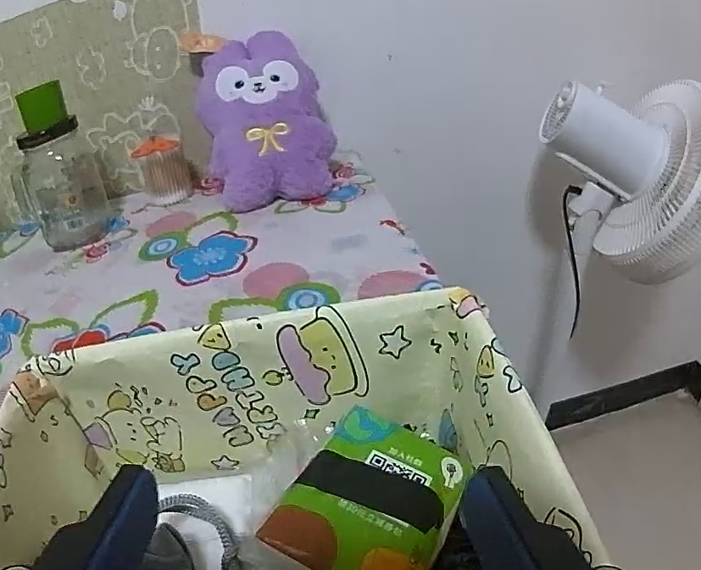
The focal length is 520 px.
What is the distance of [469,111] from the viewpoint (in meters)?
0.693

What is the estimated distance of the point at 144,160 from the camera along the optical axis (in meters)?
0.558

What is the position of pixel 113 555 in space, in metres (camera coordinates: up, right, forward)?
(-0.049, -0.043, 0.079)

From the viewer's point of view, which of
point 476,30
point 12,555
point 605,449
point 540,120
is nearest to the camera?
point 12,555

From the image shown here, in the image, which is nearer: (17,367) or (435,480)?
(435,480)

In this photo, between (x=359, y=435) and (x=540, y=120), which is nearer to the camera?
(x=359, y=435)

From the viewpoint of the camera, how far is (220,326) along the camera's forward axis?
19.9 centimetres

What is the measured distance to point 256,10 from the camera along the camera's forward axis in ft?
1.872

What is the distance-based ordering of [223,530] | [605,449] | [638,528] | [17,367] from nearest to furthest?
[223,530] → [17,367] → [638,528] → [605,449]

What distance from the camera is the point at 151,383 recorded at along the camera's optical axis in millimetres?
200

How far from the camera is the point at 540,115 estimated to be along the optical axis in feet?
2.348

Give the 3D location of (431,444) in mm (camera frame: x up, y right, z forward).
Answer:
(-58, 31, 185)

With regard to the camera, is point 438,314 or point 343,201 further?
point 343,201

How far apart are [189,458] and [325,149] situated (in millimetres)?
401

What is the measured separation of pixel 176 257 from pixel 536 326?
685 mm

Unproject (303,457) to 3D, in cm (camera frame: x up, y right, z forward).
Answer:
(-6.9, -1.8, 20.2)

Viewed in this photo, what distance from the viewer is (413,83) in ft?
2.160

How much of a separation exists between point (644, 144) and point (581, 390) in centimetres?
68.5

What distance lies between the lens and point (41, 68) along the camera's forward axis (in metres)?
0.536

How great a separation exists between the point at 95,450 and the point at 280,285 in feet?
0.723

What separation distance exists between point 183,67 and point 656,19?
2.341 feet

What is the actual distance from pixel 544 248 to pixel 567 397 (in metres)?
0.421

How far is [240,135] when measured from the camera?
521 mm
